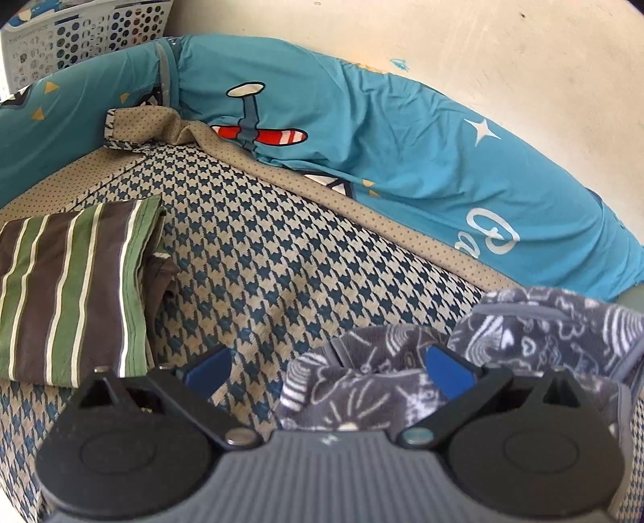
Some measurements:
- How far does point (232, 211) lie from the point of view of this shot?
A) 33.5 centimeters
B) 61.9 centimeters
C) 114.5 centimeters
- A) 33.5 centimeters
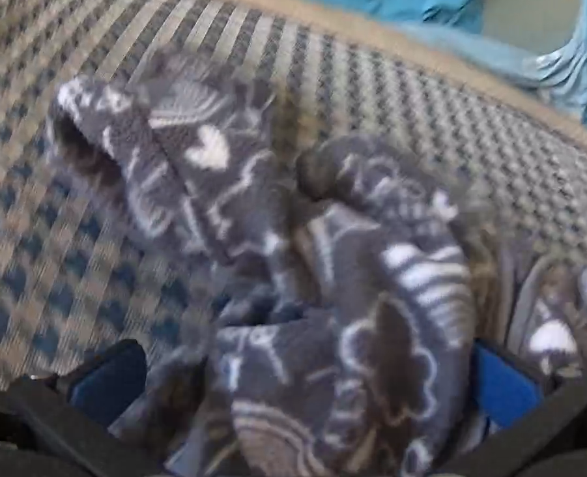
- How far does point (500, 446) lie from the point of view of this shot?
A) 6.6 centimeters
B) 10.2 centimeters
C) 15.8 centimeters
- A) 6.6 centimeters
